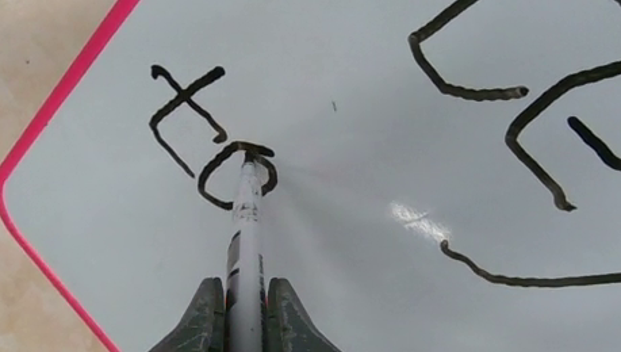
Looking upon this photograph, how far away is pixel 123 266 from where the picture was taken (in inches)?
9.31

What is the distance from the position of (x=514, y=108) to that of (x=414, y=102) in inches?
0.97

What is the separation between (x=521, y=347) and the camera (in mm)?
177

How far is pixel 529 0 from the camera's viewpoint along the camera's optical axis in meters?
0.136

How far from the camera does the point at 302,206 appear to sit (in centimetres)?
18.7

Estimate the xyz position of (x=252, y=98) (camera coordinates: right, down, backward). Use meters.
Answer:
(-0.018, -0.023, -0.177)

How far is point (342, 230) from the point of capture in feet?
0.605

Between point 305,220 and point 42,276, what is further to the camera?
point 42,276

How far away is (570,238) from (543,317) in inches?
1.09

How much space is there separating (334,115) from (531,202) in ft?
0.188

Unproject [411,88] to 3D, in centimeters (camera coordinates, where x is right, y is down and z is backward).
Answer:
(2.6, -2.2, -15.5)

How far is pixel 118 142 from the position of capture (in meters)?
0.208

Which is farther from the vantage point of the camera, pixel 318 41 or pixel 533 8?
pixel 318 41

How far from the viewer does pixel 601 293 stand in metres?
0.160

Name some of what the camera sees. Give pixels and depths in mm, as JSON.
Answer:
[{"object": "thin pale-tipped marker", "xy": [246, 206], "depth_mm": 161}]

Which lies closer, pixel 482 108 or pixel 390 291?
pixel 482 108

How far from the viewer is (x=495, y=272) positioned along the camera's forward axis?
17.0 centimetres

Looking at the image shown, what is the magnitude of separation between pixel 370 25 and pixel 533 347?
0.346 feet
